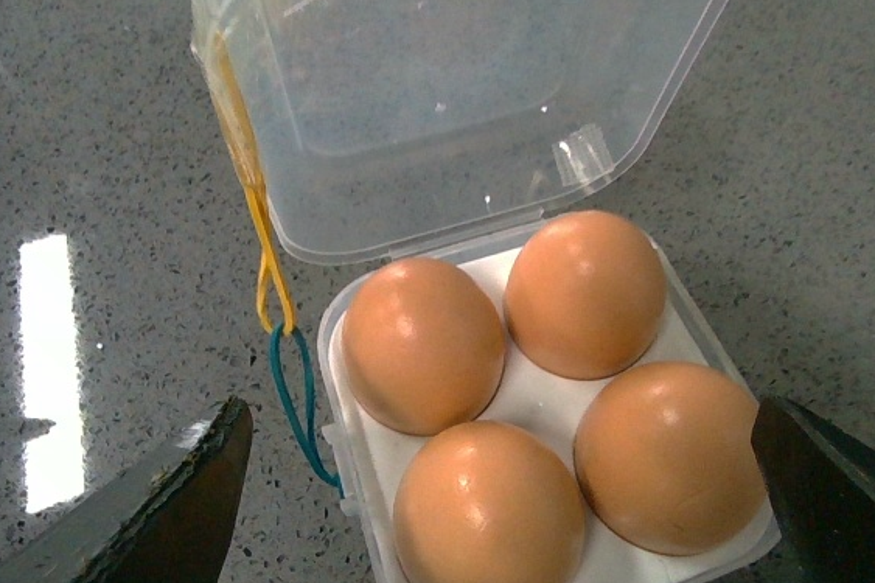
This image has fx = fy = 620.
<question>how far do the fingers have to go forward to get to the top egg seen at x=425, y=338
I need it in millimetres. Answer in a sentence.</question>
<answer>To be level with the top egg seen at x=425, y=338, the gripper must still advance 40 millimetres.</answer>
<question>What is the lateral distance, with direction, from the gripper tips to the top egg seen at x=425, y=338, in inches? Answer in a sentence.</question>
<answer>With respect to the gripper tips, the lateral displacement of the top egg seen at x=425, y=338 is 0.5 inches to the left.</answer>
